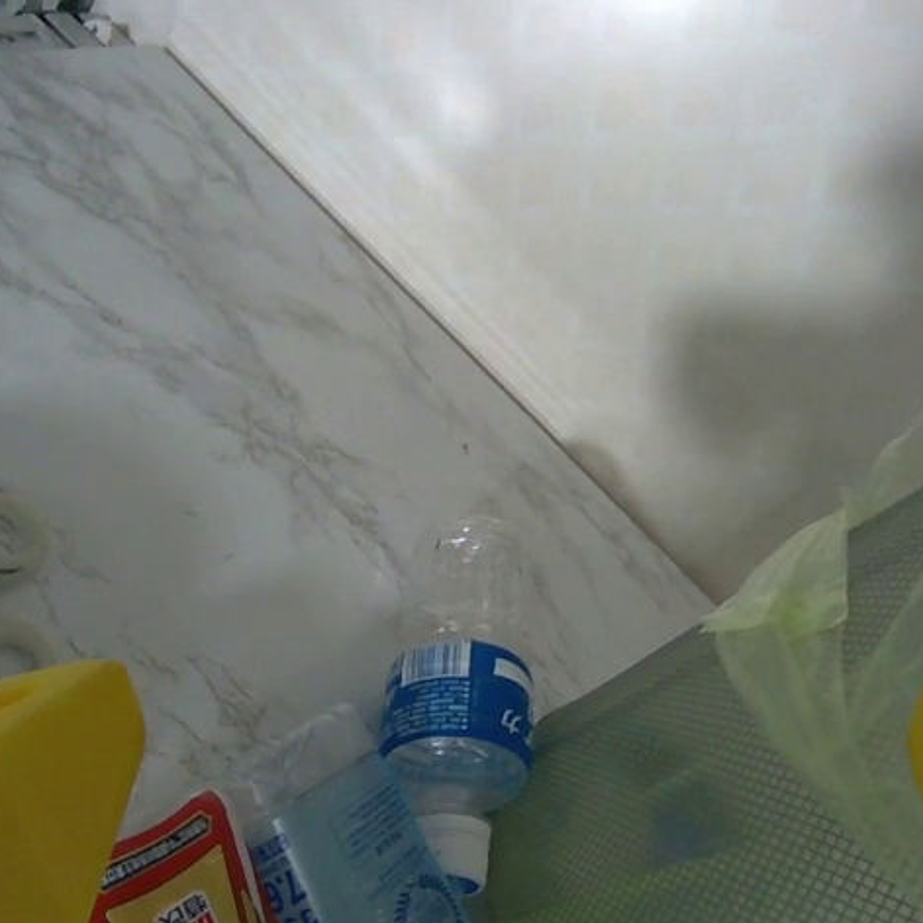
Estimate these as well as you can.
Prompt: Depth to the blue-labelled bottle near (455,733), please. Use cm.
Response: 29.4 cm

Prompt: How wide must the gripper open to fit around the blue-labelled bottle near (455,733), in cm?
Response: 6.0 cm

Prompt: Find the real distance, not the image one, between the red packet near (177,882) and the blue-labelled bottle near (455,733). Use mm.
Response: 116 mm

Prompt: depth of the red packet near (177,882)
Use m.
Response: 0.198 m

